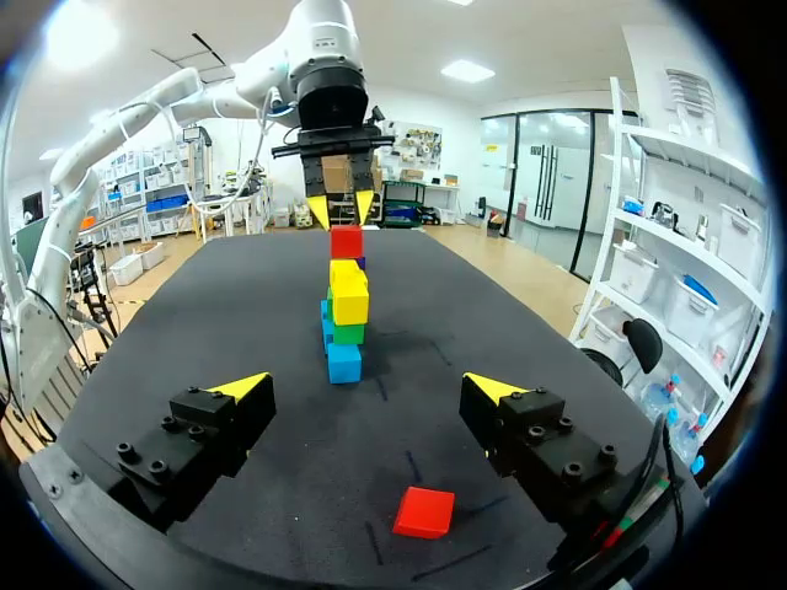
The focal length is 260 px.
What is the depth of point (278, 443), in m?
0.173
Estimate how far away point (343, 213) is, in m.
3.649
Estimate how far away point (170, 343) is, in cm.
25.8
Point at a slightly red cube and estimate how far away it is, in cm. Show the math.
Position in the image: (346, 236)
Edges: (345, 226), (347, 257)
Apparent span = √((347 - 345)² + (257 - 226)²) = 31 px
Real span ≈ 3.1 cm
Distance from the camera = focal length × real span / apparent span = 260 × 3.1 / 31 = 26.0 cm
